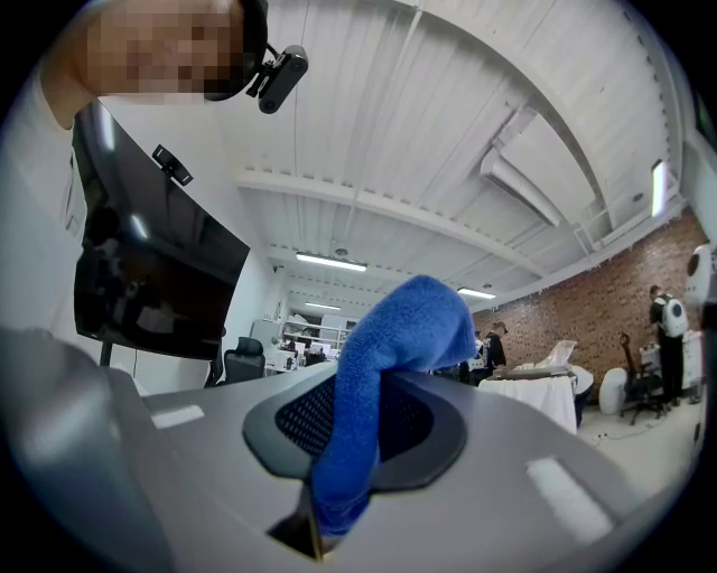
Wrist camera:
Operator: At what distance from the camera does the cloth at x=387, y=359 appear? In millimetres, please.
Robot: 79 mm
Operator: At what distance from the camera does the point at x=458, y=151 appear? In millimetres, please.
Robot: 1226 mm
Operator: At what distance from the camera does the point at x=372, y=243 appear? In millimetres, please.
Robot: 2750 mm
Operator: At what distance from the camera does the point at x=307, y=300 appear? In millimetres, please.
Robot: 4216 mm
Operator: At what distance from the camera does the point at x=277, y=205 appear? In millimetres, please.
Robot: 2130 mm
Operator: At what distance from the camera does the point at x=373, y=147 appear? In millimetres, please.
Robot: 1348 mm
